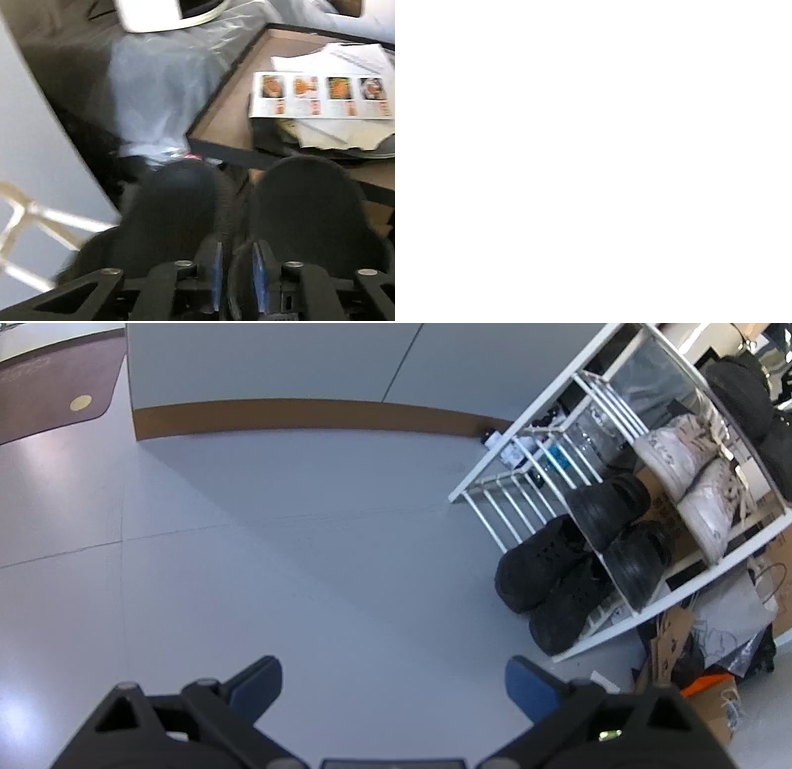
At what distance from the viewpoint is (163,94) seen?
1.901 ft

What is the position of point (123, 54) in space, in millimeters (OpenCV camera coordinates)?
(-142, -197, 598)

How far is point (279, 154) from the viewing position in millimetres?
429

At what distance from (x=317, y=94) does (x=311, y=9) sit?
37.9 cm

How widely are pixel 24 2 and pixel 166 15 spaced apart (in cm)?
59.3

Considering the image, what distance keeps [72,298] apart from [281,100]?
43.6cm

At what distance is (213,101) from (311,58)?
176 millimetres

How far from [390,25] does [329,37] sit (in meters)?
0.197

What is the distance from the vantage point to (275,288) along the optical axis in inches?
3.58

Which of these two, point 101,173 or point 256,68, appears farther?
point 101,173

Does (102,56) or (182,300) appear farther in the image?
(102,56)

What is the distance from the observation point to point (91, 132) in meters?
0.745

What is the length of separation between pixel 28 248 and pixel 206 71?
0.435 meters

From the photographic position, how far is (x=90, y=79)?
2.189ft

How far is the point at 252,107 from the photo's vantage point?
0.472 m

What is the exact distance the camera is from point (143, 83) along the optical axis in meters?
0.589

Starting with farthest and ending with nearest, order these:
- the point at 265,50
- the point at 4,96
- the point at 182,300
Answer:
the point at 265,50 > the point at 4,96 > the point at 182,300

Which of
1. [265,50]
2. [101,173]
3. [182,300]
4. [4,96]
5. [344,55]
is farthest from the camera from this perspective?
[101,173]

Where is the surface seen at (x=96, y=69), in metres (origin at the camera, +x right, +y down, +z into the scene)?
(-0.208, -0.184, 0.646)

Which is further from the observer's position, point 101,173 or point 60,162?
point 101,173

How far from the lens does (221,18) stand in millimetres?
574

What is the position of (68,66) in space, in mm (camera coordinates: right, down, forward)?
(-292, -208, 694)

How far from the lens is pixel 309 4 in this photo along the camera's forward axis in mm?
714
